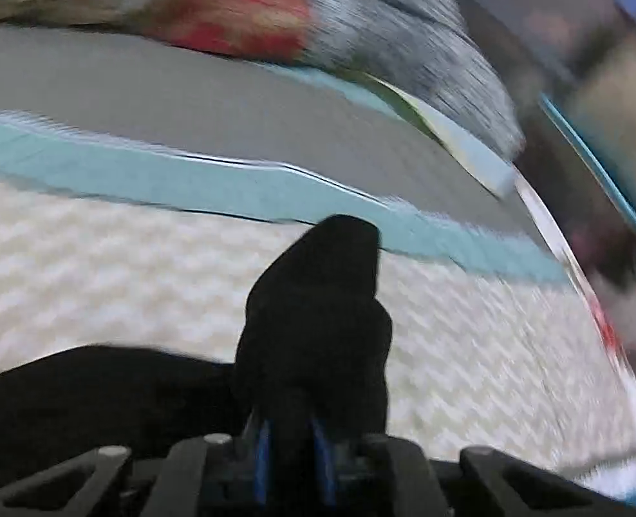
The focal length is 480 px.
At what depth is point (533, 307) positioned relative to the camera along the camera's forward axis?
0.615 metres

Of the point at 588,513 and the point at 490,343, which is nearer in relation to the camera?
the point at 588,513

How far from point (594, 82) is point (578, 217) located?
0.996 feet

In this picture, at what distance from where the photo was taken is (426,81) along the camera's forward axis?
2.600 ft

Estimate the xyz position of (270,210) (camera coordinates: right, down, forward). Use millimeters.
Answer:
(-46, -47, 470)

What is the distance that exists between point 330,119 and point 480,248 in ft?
0.897

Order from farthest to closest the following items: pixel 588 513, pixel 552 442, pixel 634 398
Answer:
pixel 634 398, pixel 552 442, pixel 588 513

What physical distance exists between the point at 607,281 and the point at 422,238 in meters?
0.535

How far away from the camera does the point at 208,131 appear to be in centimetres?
50.9

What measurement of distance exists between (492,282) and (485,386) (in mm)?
177

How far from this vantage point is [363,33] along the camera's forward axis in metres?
0.707

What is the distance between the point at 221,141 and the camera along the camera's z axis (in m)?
0.505

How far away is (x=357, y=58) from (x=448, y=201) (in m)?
0.274

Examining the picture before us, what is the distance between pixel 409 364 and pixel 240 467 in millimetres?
363

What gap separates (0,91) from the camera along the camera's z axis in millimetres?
389

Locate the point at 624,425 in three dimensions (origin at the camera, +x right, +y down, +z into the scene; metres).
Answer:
(0.463, 0.236, 0.575)

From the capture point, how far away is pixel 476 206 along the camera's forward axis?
71.4 centimetres

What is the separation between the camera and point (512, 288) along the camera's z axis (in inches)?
24.20

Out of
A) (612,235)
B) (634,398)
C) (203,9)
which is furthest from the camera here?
(612,235)

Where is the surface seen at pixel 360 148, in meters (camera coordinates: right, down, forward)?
(0.059, -0.151, 0.641)

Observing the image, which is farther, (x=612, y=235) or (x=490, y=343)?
(x=612, y=235)

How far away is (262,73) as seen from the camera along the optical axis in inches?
25.51
